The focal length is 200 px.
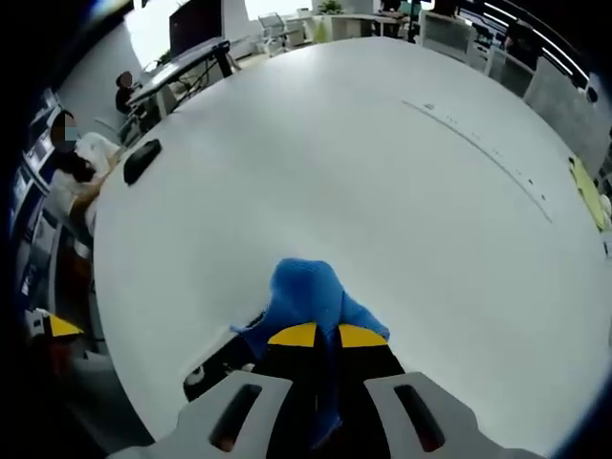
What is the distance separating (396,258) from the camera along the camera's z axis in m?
0.149

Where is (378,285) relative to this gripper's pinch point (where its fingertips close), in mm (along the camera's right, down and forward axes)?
(33, -17, 14)

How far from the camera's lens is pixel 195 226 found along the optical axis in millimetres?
181

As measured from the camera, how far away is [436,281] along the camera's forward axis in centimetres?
13.6

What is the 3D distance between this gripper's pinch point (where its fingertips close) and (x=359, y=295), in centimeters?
2.4

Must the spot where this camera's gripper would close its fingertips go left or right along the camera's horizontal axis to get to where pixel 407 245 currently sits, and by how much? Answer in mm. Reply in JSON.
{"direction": "right", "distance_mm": 61}

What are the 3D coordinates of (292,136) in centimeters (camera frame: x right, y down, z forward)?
(-3.2, -11.7, 22.1)

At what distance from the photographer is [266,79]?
1.060 ft

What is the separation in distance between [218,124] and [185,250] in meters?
0.214

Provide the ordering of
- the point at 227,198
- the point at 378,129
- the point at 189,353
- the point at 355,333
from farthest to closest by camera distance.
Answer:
the point at 378,129 → the point at 227,198 → the point at 189,353 → the point at 355,333

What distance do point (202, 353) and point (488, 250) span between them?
272 millimetres

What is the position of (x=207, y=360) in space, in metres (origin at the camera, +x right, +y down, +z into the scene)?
(-0.090, 0.103, 0.122)

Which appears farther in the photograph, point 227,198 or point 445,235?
point 227,198

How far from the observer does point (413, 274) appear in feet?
0.464

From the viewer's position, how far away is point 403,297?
0.445ft

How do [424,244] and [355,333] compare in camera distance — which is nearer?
[355,333]

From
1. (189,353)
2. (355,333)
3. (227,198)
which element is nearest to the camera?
(355,333)

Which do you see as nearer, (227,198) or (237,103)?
(227,198)

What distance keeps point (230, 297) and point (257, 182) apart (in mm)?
115

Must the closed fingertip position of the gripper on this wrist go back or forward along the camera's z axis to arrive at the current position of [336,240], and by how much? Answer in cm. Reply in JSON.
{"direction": "forward", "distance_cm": 3.2}

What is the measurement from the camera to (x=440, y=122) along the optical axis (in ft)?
0.710

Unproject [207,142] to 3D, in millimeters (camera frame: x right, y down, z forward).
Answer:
(-164, -135, 244)

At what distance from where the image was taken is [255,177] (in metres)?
0.198

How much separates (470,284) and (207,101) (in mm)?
537

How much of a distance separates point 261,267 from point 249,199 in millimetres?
71

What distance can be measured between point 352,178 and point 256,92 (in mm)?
283

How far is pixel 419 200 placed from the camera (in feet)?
0.550
